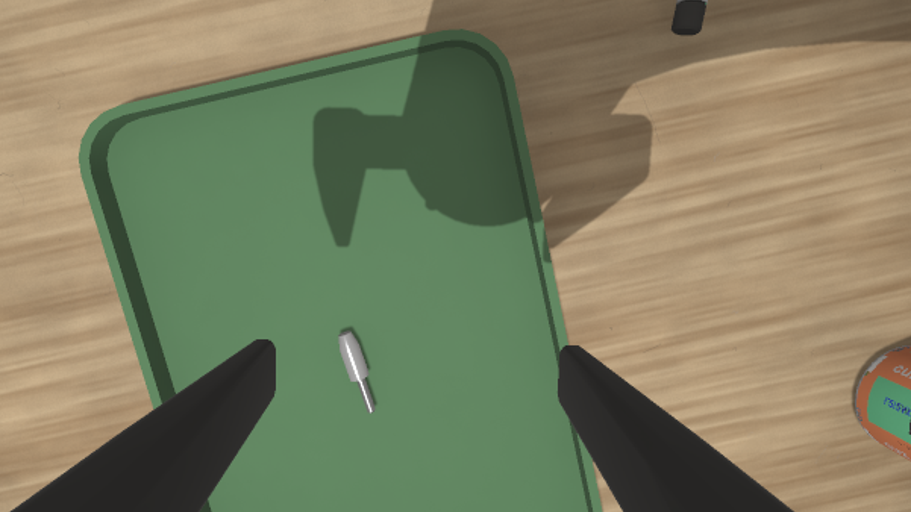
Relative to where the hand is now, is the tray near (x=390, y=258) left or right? left
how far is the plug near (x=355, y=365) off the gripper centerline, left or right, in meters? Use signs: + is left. 0.030
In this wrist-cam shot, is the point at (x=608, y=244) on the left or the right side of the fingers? right
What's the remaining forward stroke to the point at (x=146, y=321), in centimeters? 9.8
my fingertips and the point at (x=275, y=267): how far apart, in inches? 4.9
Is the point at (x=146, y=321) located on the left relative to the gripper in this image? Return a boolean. True
